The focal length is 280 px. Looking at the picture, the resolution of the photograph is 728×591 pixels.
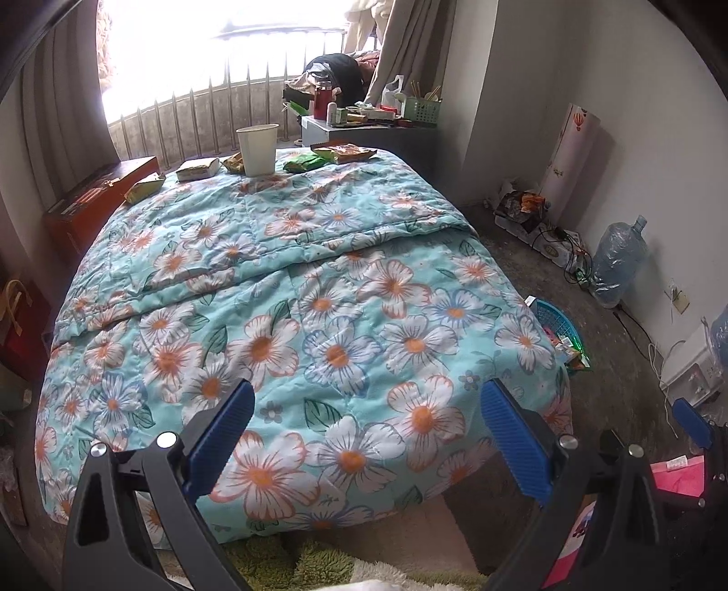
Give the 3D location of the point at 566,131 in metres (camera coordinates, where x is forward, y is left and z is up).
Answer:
(0.901, -0.997, 0.856)

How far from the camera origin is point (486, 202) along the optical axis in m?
1.44

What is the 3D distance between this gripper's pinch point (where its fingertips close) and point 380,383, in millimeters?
84

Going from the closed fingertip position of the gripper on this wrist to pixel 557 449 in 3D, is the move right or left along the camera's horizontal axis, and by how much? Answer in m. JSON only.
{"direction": "right", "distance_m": 0.056}

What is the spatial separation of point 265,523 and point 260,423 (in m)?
0.08

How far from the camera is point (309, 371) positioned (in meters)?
0.21

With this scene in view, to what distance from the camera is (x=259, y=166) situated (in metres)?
0.40

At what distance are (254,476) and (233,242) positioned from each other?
0.24 metres

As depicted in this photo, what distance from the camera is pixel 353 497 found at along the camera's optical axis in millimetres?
158

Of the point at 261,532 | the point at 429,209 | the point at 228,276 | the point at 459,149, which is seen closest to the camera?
the point at 261,532

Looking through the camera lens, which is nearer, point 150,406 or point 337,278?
point 150,406

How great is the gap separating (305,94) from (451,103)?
90.1cm

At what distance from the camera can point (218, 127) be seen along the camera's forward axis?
167.2 centimetres

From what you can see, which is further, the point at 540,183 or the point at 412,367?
the point at 540,183

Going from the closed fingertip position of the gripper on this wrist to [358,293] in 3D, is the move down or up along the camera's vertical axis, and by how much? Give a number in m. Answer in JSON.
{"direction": "up", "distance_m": 0.046}

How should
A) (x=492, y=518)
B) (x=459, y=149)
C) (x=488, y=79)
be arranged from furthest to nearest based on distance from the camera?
(x=459, y=149) → (x=488, y=79) → (x=492, y=518)

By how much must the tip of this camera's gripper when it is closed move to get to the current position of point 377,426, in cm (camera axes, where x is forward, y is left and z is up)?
(5.5, -1.0, -5.1)

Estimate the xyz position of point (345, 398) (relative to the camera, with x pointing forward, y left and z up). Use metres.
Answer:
(0.200, 0.014, -0.070)

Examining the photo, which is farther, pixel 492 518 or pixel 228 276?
pixel 492 518

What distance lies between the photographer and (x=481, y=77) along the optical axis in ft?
2.84

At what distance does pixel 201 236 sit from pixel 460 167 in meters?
1.31

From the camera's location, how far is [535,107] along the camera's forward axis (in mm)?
1050

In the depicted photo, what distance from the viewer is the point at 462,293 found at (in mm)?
279

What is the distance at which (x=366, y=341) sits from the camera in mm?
233

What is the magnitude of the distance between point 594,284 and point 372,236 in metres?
1.34

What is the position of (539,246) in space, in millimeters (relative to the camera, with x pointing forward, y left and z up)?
(1183, -880, 293)

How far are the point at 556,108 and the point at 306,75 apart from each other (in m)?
1.49
